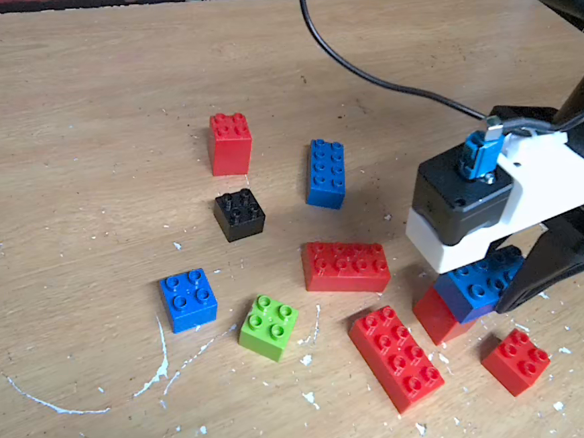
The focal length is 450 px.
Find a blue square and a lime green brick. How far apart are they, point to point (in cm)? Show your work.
Blue square: at (186, 289), depth ≈ 31.2 cm
Lime green brick: at (271, 320), depth ≈ 30.9 cm
Gap across the image ≈ 6.2 cm
Depth gap = 31.2 - 30.9 = 0.3 cm
Straight-line distance = sqrt(gap across the image^2 + depth gap^2) = sqrt(6.2^2 + 0.3^2) = 6.2 cm
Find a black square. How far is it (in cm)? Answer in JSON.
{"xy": [239, 213], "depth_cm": 35.6}
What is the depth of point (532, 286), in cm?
26.8
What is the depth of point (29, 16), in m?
0.502
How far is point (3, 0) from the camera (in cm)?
49.9
